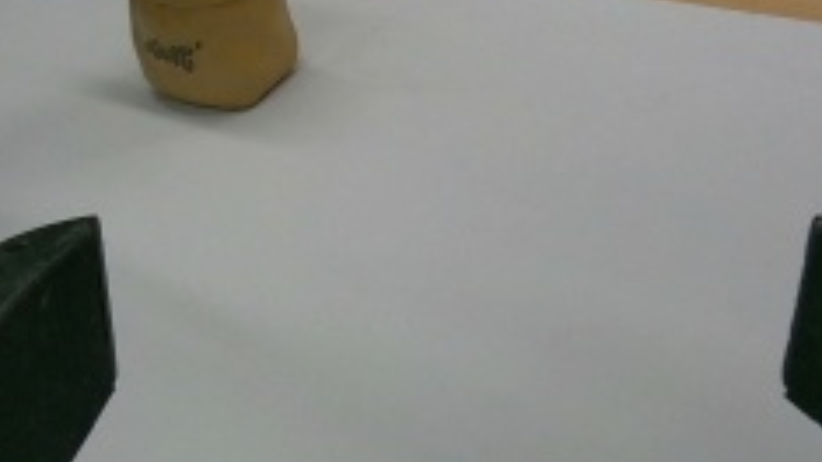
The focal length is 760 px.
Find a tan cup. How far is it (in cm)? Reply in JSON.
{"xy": [208, 5], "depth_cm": 35.1}
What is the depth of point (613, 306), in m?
0.262
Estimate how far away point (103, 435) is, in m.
0.241
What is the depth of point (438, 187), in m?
0.323
